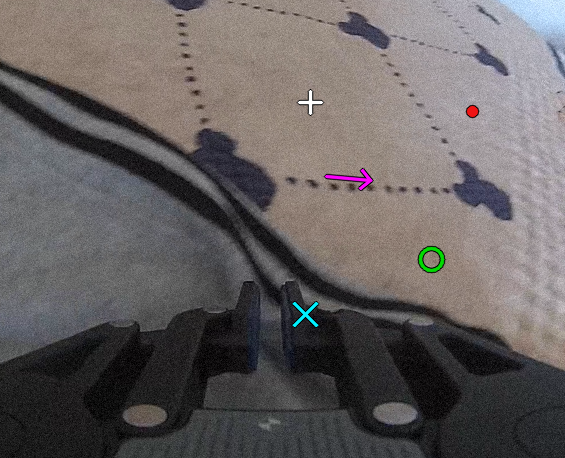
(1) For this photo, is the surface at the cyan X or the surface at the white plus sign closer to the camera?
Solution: surface at the cyan X
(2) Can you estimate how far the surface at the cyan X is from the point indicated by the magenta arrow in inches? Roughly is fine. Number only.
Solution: 7
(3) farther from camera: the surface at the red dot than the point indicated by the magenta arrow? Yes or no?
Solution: yes
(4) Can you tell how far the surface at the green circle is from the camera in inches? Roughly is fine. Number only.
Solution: 10
